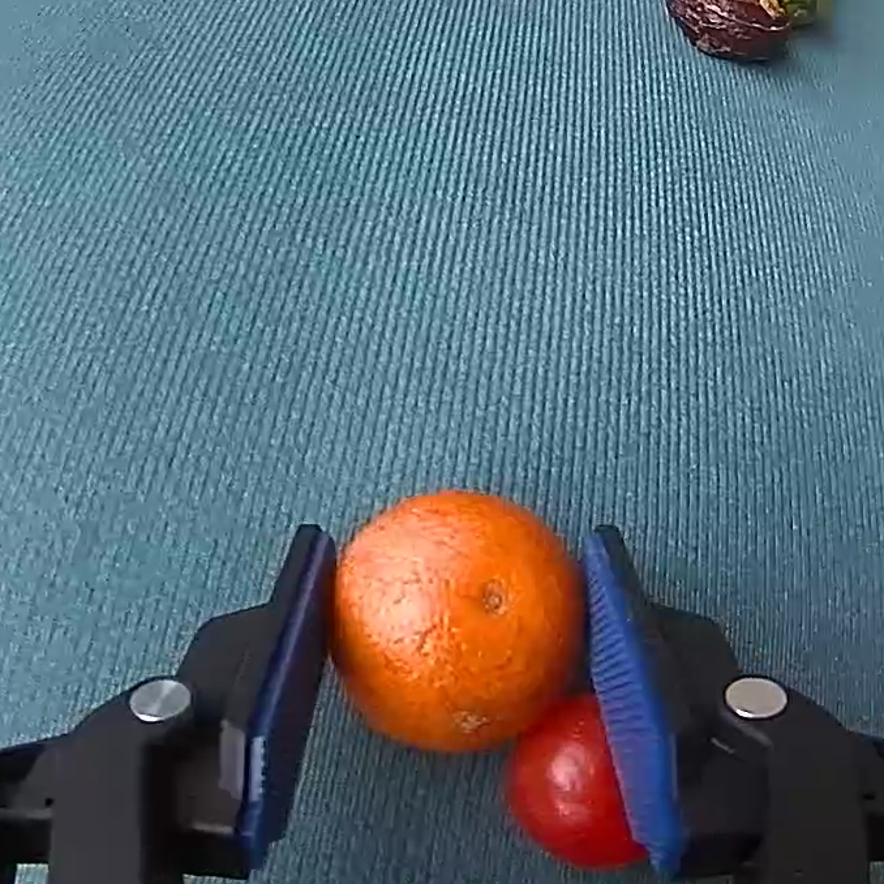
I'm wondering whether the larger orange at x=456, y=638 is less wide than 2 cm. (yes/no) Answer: No.
